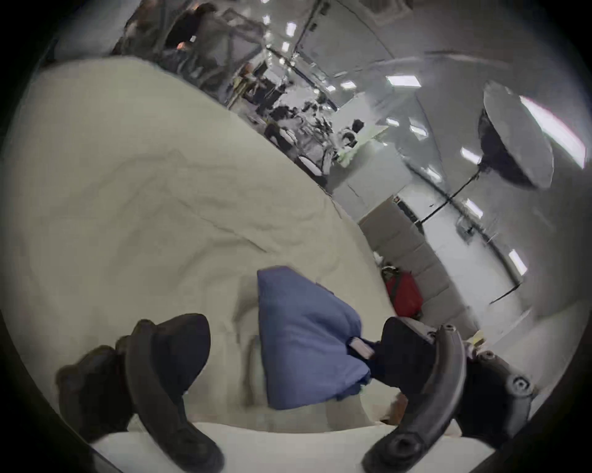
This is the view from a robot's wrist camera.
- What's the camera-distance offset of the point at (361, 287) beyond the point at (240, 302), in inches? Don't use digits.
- fourteen inches
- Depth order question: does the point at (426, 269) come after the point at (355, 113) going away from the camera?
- no
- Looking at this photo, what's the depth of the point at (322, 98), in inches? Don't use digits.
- one hundred fourteen inches
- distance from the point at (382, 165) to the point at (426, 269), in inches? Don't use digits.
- one hundred nine inches
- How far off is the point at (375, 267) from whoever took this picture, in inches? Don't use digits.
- thirty-six inches
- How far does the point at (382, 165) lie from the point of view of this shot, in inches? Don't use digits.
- one hundred fifteen inches
